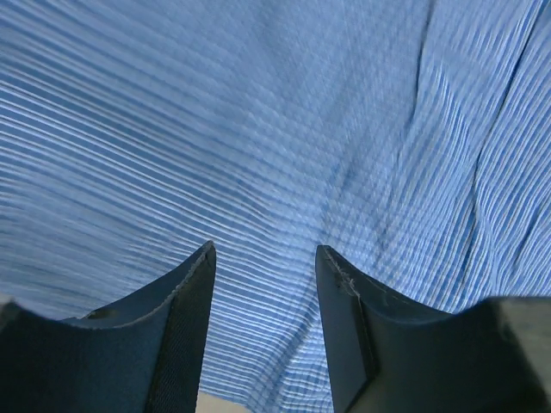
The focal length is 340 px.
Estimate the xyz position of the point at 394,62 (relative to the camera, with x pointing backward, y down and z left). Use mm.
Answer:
(-205, -89, -72)

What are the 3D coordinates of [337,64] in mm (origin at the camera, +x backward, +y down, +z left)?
(-198, -85, -36)

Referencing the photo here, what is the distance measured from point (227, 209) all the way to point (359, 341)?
0.15 meters

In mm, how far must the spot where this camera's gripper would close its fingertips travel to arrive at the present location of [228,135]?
90

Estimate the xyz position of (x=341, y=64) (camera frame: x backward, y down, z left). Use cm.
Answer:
(-19.9, -8.5, -3.8)

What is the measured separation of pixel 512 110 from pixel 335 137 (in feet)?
0.42

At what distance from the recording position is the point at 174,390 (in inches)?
3.17

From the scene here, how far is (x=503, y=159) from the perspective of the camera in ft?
0.78

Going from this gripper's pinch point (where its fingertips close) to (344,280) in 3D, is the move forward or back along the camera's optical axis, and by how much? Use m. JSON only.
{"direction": "back", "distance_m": 0.049}

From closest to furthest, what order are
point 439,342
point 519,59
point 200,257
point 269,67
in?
point 439,342, point 200,257, point 269,67, point 519,59

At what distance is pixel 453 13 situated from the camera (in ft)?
0.67

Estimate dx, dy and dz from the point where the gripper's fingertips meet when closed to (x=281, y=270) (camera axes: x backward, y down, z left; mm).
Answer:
(-84, 25, -7)

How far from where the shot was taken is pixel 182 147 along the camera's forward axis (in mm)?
213

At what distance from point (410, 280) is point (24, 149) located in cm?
27.4

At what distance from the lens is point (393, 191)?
231mm

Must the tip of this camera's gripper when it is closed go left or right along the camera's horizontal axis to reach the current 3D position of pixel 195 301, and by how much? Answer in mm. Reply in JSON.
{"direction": "left", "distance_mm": 22}

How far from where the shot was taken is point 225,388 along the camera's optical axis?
259mm

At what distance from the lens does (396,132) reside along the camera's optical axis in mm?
219

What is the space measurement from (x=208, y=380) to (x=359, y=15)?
265 mm

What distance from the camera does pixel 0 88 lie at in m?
0.20

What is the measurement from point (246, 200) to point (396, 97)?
0.379ft

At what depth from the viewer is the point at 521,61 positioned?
0.22m

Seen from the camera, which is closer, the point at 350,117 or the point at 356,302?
the point at 356,302

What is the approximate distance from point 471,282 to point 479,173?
8.5cm

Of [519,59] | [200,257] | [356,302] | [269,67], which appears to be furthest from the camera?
[519,59]

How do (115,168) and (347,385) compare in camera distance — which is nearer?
(347,385)
